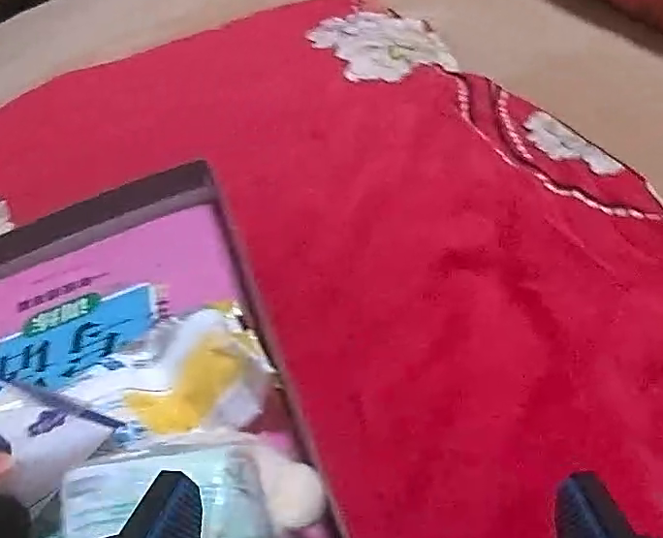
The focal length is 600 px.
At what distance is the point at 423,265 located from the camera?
0.919 feet

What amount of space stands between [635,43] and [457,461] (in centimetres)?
47.6

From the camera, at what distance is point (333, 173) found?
37.4 cm

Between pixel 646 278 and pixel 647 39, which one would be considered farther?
pixel 647 39

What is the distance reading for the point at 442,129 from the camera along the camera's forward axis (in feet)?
1.253

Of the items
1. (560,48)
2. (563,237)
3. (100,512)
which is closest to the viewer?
(100,512)

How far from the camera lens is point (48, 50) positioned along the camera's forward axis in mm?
941

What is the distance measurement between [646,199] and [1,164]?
0.559 meters

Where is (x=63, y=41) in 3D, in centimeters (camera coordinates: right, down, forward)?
(-49.7, -42.5, 97.2)

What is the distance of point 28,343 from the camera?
30.3cm

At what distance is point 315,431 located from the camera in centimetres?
22.6

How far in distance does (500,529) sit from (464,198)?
0.184 m

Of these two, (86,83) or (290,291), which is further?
(86,83)

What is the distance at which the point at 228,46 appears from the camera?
62.2cm

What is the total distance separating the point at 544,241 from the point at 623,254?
4.0 cm

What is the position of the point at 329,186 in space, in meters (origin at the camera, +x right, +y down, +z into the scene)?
(-0.002, -0.050, 0.363)

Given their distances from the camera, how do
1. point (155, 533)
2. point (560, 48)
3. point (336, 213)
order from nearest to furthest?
1. point (155, 533)
2. point (336, 213)
3. point (560, 48)

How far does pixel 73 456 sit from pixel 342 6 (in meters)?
0.615

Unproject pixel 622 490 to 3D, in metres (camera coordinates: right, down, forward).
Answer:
(0.097, 0.073, 0.173)

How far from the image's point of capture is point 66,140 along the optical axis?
53.1cm

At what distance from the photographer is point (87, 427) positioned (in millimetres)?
182

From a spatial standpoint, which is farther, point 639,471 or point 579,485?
point 639,471

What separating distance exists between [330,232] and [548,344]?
5.33 inches
